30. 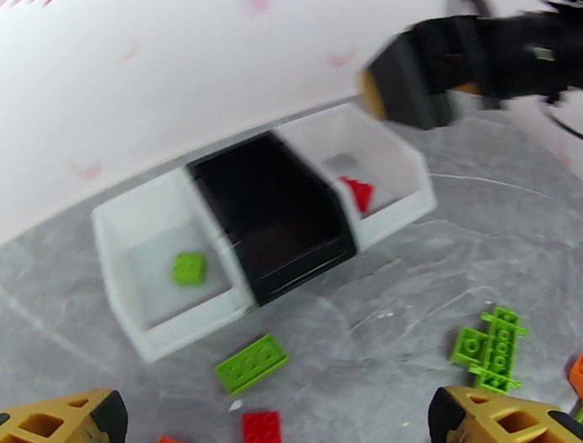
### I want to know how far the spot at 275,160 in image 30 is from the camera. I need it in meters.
About 0.440 m

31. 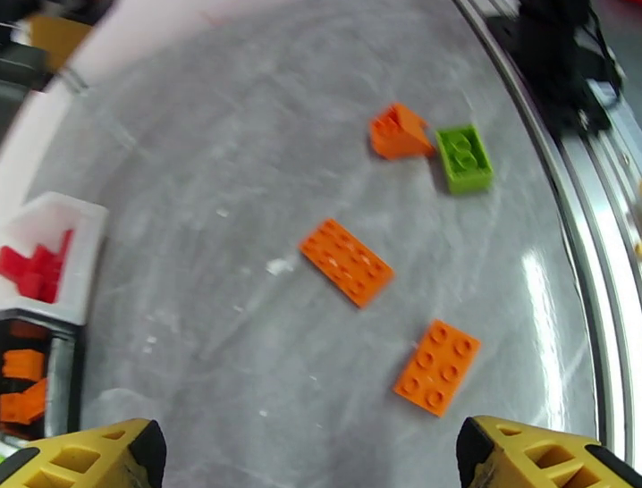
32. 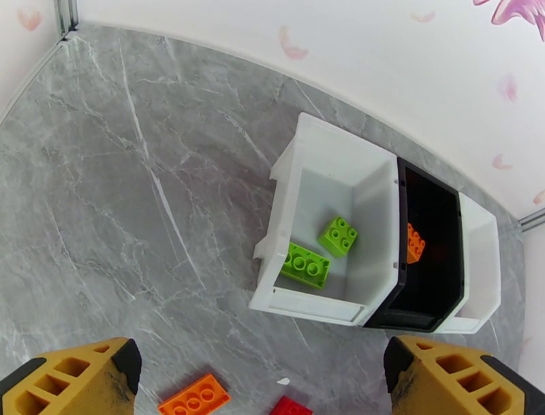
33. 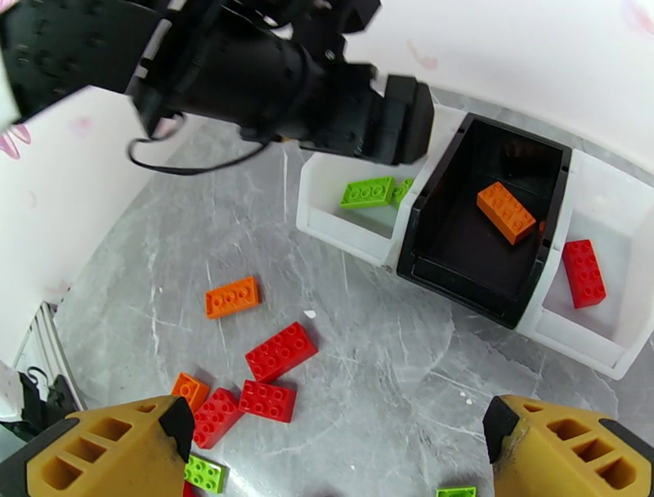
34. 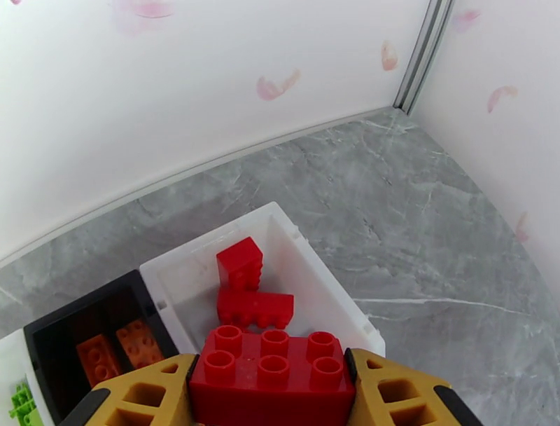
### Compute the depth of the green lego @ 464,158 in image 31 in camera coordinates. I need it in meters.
About 0.246 m

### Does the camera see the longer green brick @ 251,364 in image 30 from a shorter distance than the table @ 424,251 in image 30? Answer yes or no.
Yes

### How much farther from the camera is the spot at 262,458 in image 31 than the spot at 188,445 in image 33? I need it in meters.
0.124 m

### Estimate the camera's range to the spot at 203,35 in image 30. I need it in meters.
About 0.460 m

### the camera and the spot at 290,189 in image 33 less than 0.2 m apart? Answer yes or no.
No

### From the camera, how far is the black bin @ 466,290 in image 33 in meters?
About 0.273 m

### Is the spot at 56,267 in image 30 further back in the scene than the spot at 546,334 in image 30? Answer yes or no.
Yes

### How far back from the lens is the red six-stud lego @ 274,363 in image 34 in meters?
About 0.073 m

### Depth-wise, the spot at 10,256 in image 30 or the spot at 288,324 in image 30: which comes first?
The spot at 288,324 in image 30

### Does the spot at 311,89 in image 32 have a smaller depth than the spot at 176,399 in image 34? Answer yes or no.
No

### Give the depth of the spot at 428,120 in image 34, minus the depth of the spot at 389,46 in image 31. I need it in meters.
0.138 m

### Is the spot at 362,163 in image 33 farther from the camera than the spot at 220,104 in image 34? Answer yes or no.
Yes

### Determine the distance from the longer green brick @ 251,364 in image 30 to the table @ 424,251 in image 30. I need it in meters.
About 0.235 m

